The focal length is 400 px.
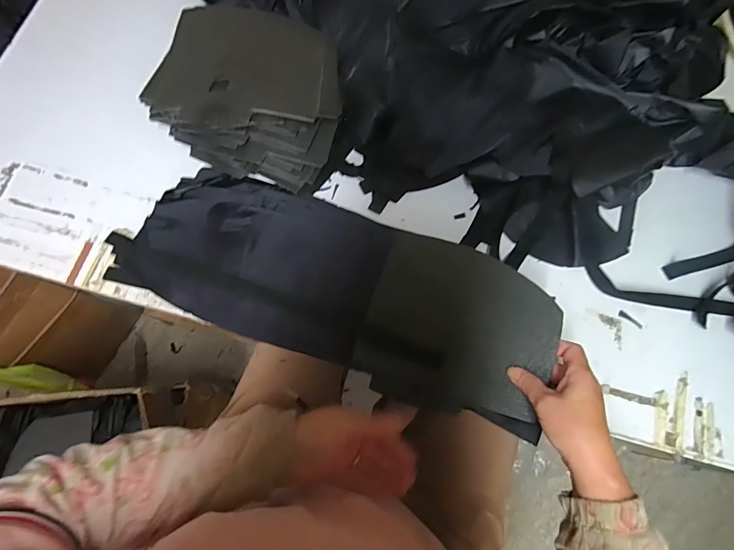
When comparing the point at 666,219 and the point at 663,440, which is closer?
the point at 663,440

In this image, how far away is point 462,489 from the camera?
0.510 meters

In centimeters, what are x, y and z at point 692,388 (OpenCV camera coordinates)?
(41.8, 14.6, 51.1)

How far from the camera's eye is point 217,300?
20.39 inches

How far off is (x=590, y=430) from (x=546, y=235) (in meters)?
0.283

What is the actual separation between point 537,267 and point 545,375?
0.168 metres

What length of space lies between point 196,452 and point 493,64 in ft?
1.959

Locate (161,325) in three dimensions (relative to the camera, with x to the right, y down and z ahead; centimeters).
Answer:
(-64.1, 15.9, 124.2)

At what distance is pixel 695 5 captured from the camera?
500 millimetres

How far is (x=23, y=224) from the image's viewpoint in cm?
54.6

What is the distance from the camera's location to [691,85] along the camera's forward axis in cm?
63.9

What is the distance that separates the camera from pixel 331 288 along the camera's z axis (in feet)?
1.703

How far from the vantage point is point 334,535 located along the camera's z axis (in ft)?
1.017

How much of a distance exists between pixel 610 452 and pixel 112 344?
4.091 feet

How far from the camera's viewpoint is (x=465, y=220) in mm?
570

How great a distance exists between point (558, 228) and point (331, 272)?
323mm

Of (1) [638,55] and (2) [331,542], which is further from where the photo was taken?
(1) [638,55]

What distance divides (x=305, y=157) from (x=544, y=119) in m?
0.333

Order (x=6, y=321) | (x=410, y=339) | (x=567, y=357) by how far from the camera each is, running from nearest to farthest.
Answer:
(x=567, y=357) < (x=410, y=339) < (x=6, y=321)

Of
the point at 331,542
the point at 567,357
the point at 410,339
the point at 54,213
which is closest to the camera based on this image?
the point at 331,542

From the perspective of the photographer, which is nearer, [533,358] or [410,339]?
[533,358]

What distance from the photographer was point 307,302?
52.0 centimetres

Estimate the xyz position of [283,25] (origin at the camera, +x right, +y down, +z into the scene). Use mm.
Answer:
(-112, -334, 533)
